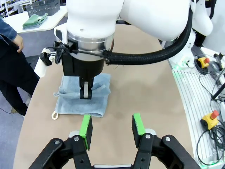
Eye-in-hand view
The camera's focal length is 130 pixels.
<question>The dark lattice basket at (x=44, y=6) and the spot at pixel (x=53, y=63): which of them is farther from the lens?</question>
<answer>the dark lattice basket at (x=44, y=6)</answer>
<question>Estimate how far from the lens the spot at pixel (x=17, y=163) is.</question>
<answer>27.0 cm</answer>
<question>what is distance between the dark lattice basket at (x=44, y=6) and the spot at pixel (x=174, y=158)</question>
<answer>129.5 cm</answer>
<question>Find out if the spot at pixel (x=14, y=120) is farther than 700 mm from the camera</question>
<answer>yes</answer>
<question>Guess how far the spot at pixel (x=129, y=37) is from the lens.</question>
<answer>73.0 cm</answer>
